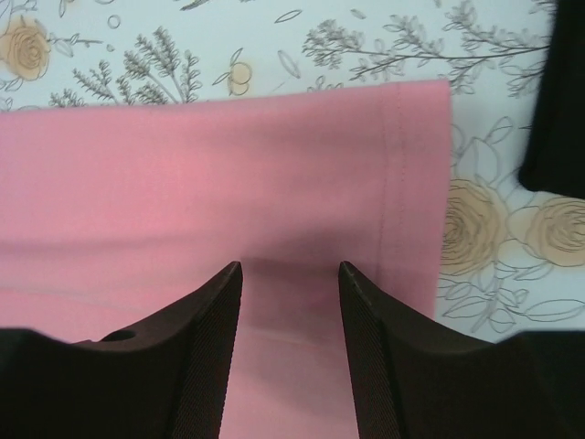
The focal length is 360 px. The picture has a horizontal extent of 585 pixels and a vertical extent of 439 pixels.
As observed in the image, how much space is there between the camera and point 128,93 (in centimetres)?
17.0

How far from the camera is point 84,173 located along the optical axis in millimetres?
183

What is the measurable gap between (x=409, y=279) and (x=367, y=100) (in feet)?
0.25

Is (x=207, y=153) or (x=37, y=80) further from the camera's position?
(x=37, y=80)

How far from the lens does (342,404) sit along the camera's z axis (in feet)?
0.55

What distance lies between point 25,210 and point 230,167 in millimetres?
126

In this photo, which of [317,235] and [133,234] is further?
[133,234]

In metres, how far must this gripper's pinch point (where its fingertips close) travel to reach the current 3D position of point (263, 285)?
0.02

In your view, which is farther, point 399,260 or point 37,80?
point 37,80

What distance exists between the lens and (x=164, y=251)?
0.18 m

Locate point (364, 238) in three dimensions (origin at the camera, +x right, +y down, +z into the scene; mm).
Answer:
(30, 6, 152)

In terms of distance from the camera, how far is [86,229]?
18.7 centimetres

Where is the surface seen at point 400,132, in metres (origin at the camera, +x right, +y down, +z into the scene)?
(0.042, -0.036, 0.141)

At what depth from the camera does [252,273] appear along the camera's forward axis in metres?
0.17

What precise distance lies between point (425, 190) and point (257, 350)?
0.11m

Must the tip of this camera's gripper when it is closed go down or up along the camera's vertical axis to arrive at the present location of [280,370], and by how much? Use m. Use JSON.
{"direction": "down", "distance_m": 0.052}

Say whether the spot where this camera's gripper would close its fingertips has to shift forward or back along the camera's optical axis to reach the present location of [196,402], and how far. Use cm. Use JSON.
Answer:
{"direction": "back", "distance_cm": 7.0}

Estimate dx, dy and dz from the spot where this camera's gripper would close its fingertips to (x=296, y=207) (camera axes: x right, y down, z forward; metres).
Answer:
(0.003, -0.026, 0.005)

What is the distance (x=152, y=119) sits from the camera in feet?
0.55

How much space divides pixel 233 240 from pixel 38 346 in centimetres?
13.0

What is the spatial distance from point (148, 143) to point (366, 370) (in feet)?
0.46

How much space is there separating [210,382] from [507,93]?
0.14m

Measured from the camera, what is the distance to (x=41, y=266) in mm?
199

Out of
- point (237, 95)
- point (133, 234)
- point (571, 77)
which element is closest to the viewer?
point (571, 77)

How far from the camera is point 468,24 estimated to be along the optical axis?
5.04 inches

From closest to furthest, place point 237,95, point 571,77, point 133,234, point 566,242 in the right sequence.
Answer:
point 571,77, point 566,242, point 237,95, point 133,234

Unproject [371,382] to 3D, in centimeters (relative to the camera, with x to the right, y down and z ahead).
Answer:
(1.9, 3.8, 8.6)
